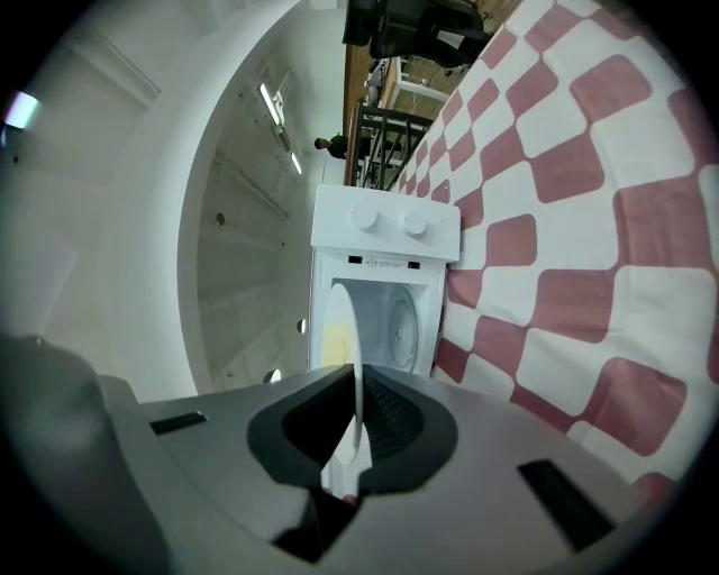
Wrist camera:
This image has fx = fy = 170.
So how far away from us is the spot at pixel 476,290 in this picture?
roughly 0.24 m
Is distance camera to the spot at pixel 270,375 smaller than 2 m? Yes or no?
no
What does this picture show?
A gripper holds a thin, pale, plate-like object in front of an open white toy-like microwave on a red and white checkered cloth, with a room in the background.
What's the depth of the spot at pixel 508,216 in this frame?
roughly 0.18 m
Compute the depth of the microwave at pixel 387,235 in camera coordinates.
roughly 0.25 m
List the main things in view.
Gripper, pale plate-like object, white microwave, checkered cloth, black chair, person, ceiling lights
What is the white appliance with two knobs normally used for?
Heating food
